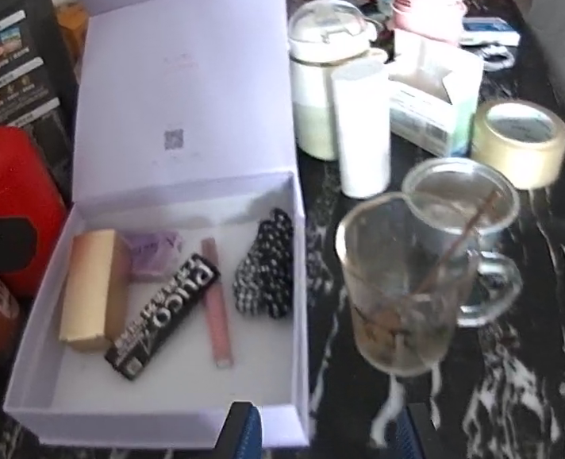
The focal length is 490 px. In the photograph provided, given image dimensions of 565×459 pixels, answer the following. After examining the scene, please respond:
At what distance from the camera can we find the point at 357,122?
16.76 inches

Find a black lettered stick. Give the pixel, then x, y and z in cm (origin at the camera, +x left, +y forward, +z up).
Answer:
(165,318), at (9.5, 38.0, -6.9)

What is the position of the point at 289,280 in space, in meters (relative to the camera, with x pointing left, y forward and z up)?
(-0.005, 0.379, -0.040)

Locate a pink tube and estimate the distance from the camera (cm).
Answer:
[217,302], 39.6 cm

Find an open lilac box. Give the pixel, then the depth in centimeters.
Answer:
(149,429), 30.4 centimeters

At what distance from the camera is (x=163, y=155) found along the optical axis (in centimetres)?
44.9

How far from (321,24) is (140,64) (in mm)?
187

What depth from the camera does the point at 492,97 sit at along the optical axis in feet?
1.94

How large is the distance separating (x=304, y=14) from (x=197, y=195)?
207mm

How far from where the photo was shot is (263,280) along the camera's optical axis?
1.253ft

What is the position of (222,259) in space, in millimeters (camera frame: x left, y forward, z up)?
(55, 447, -27)

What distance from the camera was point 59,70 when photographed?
454 mm

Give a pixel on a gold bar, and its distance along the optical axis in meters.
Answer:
(90,290), 0.387 meters

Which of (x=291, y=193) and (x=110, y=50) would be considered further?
(x=110, y=50)

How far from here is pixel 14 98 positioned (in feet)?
1.46

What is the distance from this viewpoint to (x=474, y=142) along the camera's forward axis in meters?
0.49

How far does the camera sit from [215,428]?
0.985ft

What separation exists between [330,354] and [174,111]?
26.8 centimetres

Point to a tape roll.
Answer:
[522, 143]

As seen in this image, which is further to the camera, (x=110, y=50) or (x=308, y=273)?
(x=110, y=50)

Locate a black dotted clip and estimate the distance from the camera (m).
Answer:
(268, 266), 0.382 m

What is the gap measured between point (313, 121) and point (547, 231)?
0.25 meters

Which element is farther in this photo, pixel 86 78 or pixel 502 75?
pixel 502 75
